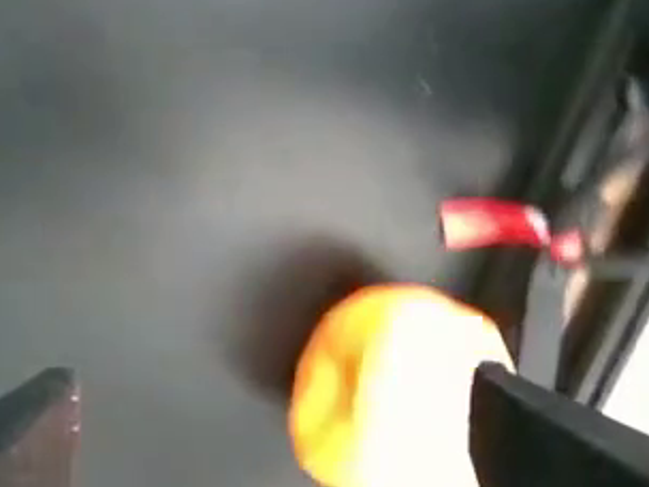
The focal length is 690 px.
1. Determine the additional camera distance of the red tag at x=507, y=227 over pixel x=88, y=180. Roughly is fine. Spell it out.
fifty-two millimetres
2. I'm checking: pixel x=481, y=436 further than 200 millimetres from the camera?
no
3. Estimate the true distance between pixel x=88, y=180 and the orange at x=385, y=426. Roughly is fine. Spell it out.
one hundred seventeen millimetres
